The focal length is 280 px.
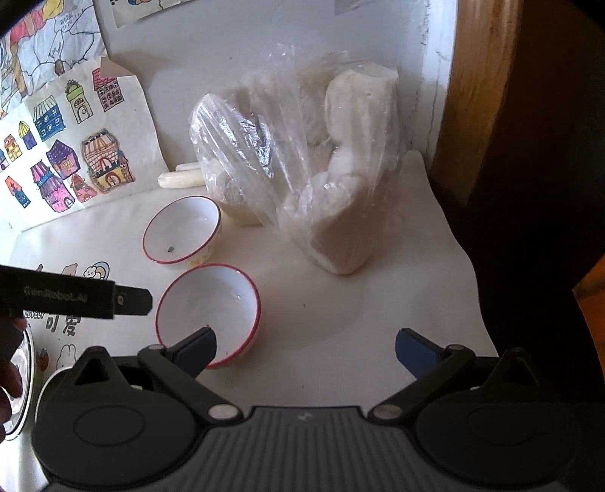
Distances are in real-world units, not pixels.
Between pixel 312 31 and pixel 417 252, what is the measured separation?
0.853 ft

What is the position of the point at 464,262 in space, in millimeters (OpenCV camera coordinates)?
(152, -1, 240)

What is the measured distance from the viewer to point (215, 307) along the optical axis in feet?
0.796

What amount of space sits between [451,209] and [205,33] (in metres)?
0.338

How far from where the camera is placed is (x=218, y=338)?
22.6cm

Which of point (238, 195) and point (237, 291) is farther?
point (238, 195)

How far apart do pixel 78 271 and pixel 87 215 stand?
117mm

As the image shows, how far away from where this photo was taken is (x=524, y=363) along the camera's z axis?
6.5cm

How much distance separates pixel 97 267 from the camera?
28.9cm

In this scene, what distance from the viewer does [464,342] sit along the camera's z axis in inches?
7.87

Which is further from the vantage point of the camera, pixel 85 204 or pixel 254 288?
pixel 85 204

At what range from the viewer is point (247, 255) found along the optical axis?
0.901 feet

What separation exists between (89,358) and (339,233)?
0.574 feet

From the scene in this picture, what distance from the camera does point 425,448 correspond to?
0.137 ft

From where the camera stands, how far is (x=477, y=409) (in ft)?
0.164

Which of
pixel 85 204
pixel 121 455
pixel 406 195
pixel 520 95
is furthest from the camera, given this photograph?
pixel 85 204

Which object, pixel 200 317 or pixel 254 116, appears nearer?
pixel 254 116

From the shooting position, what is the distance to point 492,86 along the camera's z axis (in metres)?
0.164

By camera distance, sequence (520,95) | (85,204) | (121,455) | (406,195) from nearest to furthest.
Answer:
(121,455), (520,95), (406,195), (85,204)

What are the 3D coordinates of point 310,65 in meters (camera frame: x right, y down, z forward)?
(0.004, -0.163, 0.191)

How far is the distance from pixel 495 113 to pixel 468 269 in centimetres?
14.7

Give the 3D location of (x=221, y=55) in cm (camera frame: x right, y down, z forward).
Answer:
(-9.3, -22.7, 23.7)

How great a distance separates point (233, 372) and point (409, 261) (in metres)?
0.183
